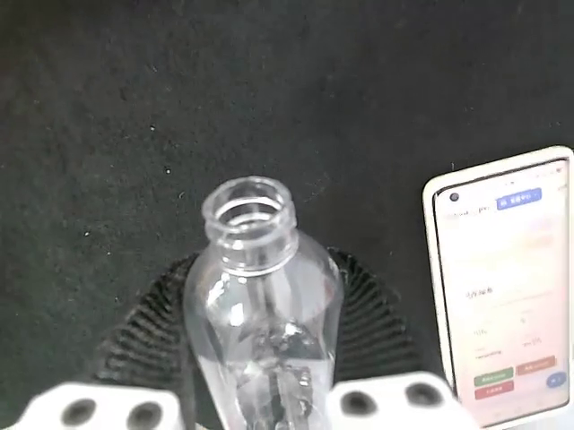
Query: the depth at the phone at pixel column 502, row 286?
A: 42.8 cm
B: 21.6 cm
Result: B: 21.6 cm
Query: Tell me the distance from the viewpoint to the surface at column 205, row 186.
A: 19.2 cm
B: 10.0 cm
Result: A: 19.2 cm
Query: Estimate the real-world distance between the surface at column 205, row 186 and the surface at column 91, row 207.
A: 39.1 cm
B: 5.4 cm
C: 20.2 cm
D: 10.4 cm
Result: B: 5.4 cm
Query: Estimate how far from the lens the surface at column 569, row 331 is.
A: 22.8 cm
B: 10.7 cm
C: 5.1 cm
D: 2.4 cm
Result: A: 22.8 cm
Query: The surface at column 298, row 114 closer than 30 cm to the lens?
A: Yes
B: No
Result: A: Yes
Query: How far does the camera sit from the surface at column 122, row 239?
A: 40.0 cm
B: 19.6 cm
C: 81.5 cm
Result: B: 19.6 cm
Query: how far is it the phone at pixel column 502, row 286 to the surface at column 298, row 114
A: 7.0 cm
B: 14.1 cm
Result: B: 14.1 cm
